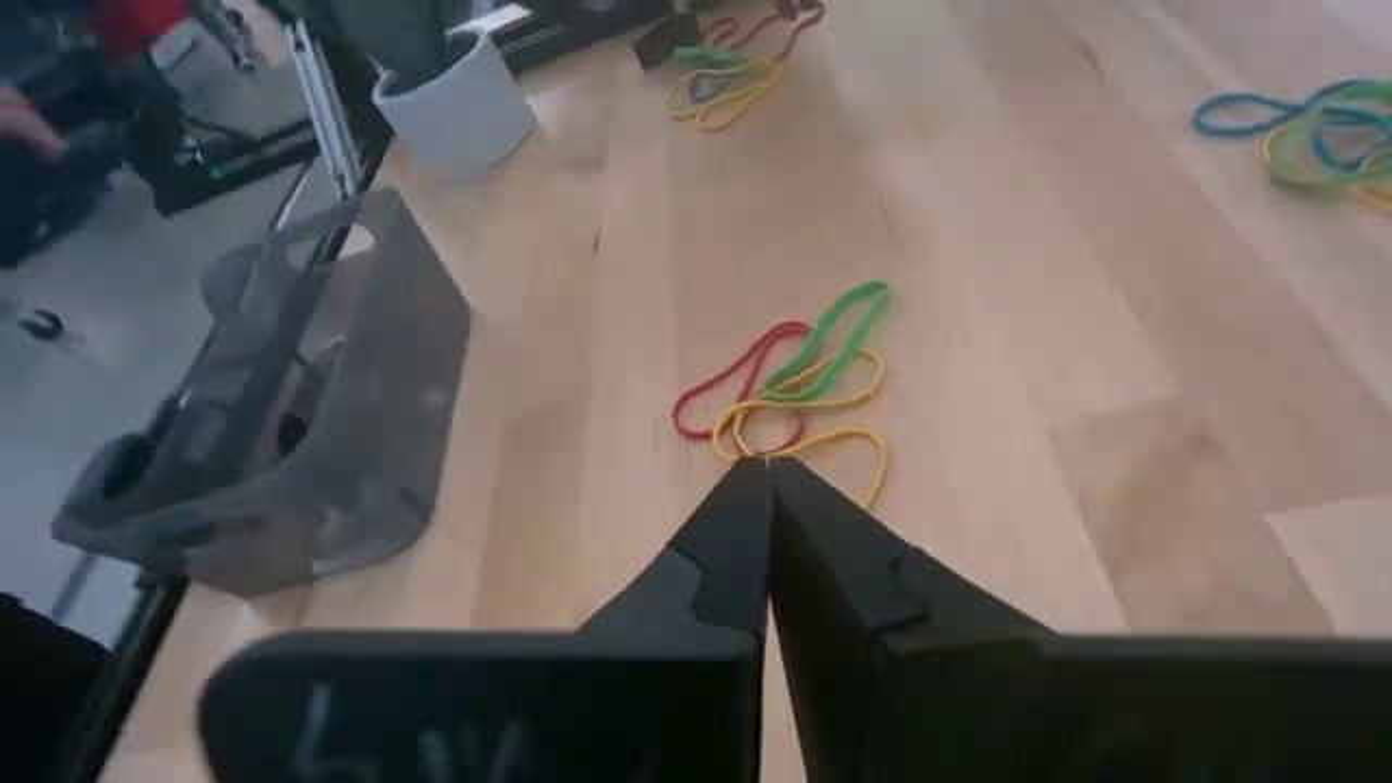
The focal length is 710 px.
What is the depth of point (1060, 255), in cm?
29.6
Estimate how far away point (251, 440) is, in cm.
40.8
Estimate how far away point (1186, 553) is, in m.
0.209
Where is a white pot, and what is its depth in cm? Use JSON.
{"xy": [462, 120], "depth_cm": 50.7}
